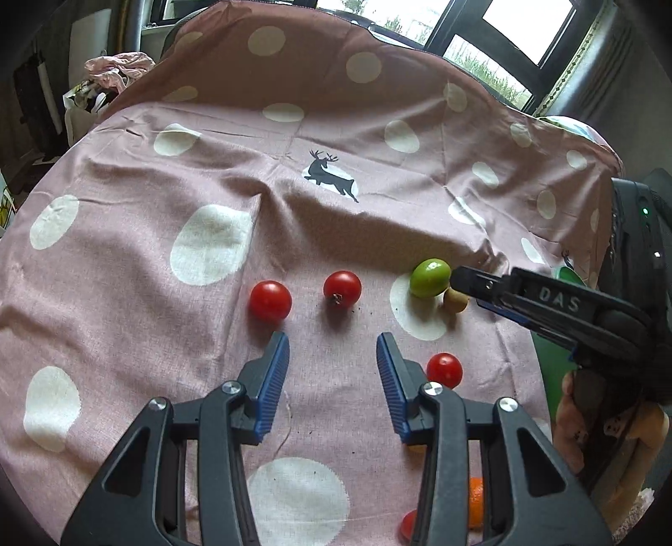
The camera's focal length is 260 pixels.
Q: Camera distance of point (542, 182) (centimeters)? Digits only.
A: 43.3
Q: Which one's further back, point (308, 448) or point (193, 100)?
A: point (193, 100)
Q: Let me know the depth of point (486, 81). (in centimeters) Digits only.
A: 87.2
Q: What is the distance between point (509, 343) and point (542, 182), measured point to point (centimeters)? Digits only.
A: 48.2
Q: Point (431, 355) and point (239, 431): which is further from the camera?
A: point (431, 355)
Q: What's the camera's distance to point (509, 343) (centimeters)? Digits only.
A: 20.6
